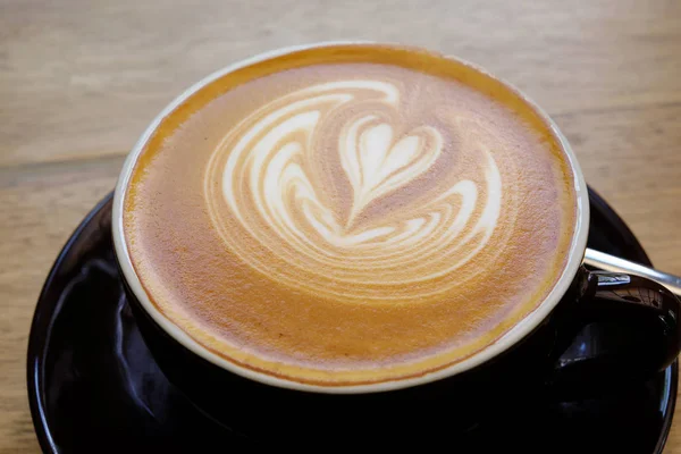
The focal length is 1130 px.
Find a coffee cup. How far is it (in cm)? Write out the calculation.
Position in the image: (367, 246)
Opposite edges: (117, 201), (675, 305)
Size in the image = √((675 - 117)² + (305 - 201)²) = 568 px
Physical size ≈ 12.7 cm
Distance = focal length · physical size / size in the image = 1130 · 12.7 / 568 = 25.3 cm
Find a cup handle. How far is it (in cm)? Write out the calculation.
Position in the image: (629, 324)
Opposite edges: (549, 387), (669, 291)
Size in the image = √((669 - 549)² + (387 - 291)²) = 154 px
Physical size ≈ 3.4 cm
Distance = focal length · physical size / size in the image = 1130 · 3.4 / 154 = 24.9 cm
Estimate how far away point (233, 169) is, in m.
0.272
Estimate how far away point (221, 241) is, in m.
0.254
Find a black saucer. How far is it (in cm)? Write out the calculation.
Position in the image: (159, 419)
Opposite edges: (32, 360), (672, 396)
Size in the image = √((672 - 32)² + (396 - 360)²) = 641 px
Physical size ≈ 15.0 cm
Distance = focal length · physical size / size in the image = 1130 · 15.0 / 641 = 26.4 cm
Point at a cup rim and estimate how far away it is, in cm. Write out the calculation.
Position in the image: (381, 385)
Opposite edges: (112, 225), (582, 255)
Size in the image = √((582 - 112)² + (255 - 225)²) = 471 px
Physical size ≈ 9.9 cm
Distance = focal length · physical size / size in the image = 1130 · 9.9 / 471 = 23.8 cm
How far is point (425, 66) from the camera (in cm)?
29.9
